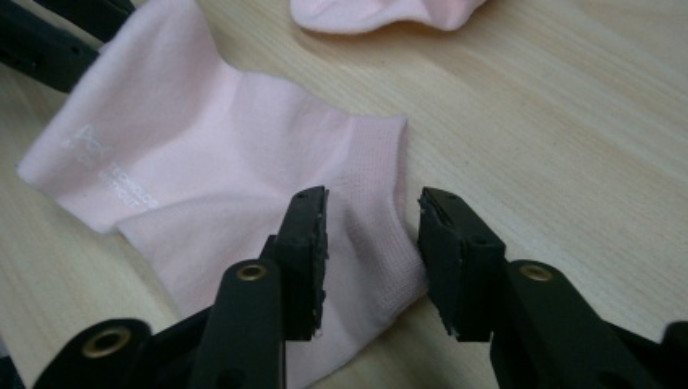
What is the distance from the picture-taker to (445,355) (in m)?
0.10

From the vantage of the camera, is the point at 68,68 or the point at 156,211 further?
the point at 68,68

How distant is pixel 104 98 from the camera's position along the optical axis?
0.12 m

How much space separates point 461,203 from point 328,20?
102 millimetres

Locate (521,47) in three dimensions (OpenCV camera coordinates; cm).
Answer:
(7.2, -6.0, 14.2)

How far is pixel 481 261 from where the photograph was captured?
0.211 ft

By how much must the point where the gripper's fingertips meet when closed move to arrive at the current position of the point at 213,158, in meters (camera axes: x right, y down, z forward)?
(-0.056, -0.020, 0.016)

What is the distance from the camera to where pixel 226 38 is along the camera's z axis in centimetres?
15.8

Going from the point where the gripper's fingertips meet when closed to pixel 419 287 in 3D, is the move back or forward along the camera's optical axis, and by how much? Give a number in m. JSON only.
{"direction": "back", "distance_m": 0.023}

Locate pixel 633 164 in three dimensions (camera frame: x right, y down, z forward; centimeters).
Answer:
(9.9, -1.0, 11.9)

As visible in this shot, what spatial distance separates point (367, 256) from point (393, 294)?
0.039ft

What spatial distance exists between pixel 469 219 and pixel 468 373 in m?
0.05

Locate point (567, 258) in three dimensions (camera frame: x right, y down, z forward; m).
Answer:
(0.070, 0.020, 0.109)

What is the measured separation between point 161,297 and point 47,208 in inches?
2.41

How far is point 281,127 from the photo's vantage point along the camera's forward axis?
115 mm

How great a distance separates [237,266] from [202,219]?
0.04 meters

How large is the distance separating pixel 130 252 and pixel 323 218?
3.09 inches

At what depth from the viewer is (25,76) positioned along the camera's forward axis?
0.16 m

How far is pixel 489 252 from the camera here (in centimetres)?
6.4

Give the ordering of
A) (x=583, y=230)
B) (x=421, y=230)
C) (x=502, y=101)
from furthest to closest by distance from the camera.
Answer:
(x=502, y=101), (x=583, y=230), (x=421, y=230)

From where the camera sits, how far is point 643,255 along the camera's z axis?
108 millimetres

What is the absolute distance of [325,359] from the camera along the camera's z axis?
0.10 metres

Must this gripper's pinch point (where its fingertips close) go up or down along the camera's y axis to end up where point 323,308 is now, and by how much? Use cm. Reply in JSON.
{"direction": "down", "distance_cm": 2.7}

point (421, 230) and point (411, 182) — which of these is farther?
point (411, 182)

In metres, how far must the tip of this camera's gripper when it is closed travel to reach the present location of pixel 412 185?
0.02

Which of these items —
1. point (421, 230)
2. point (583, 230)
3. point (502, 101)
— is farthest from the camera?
point (502, 101)

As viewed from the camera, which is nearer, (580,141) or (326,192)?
(326,192)
